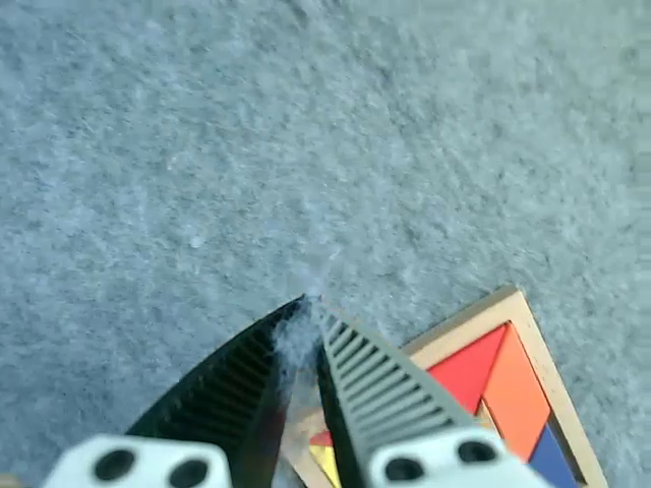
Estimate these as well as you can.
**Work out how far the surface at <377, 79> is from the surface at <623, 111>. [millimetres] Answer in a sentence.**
I'd say 105 mm.

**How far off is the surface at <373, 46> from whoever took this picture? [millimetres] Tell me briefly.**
Around 169 mm.

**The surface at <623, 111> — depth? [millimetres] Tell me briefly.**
Around 190 mm.

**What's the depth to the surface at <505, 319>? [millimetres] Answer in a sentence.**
It's roughly 193 mm from the lens.

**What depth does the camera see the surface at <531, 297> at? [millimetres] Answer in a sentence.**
It's roughly 204 mm from the lens.

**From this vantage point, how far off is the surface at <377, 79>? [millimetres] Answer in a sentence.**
Its depth is about 172 mm.

